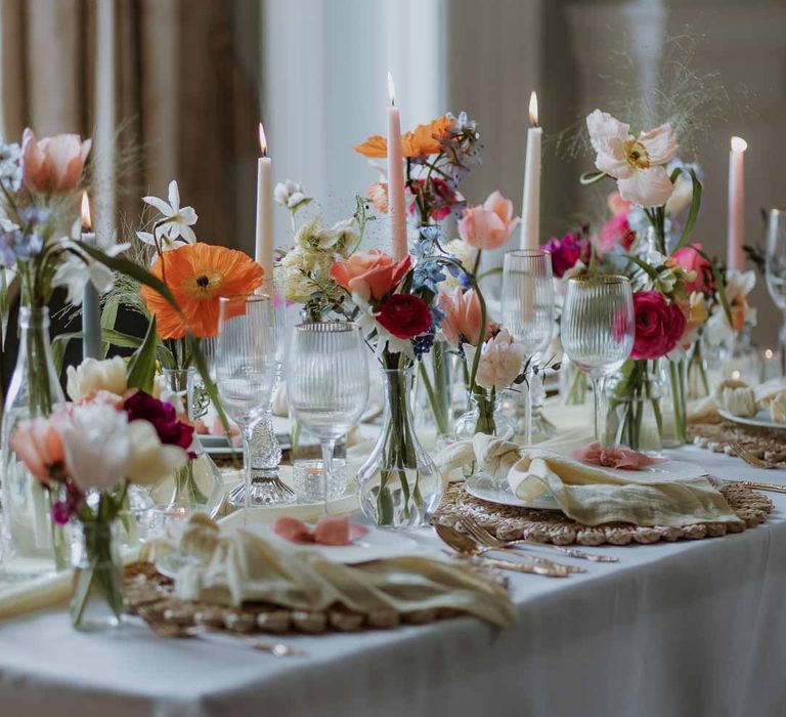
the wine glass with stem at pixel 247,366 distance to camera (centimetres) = 204
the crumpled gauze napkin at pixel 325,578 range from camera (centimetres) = 181
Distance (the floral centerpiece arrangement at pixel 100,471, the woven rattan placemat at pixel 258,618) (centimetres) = 20
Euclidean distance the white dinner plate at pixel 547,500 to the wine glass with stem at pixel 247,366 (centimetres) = 37
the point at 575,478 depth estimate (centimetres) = 218
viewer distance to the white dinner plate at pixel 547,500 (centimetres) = 216
